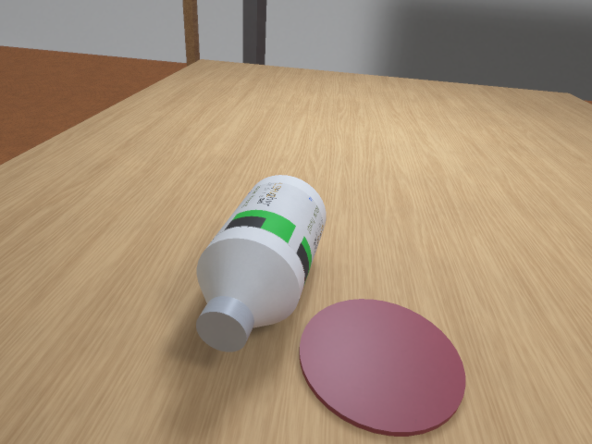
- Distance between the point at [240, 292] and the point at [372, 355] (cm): 9.5
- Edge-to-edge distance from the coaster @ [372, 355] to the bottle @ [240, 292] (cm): 1.5
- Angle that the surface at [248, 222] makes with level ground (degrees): 11
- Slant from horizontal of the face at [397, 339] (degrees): 0
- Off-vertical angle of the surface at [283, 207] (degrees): 74
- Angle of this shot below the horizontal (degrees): 31
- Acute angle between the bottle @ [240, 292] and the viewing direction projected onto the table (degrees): 11
